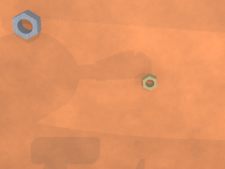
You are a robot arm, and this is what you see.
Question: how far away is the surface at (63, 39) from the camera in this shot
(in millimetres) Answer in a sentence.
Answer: The estimated depth of the surface at (63, 39) from the camera is 396 mm.

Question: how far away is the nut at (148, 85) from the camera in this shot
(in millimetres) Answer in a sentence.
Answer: The estimated depth of the nut at (148, 85) from the camera is 406 mm.

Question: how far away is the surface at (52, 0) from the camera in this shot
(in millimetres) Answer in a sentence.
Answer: The estimated depth of the surface at (52, 0) from the camera is 377 mm.

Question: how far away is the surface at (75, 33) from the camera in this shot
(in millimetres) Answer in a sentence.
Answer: The estimated depth of the surface at (75, 33) from the camera is 391 mm.

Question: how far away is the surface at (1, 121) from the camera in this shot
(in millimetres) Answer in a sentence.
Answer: The estimated depth of the surface at (1, 121) from the camera is 454 mm.

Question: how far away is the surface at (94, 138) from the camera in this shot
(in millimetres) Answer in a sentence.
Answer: The estimated depth of the surface at (94, 138) from the camera is 453 mm.

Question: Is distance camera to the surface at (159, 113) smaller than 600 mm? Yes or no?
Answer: Yes.

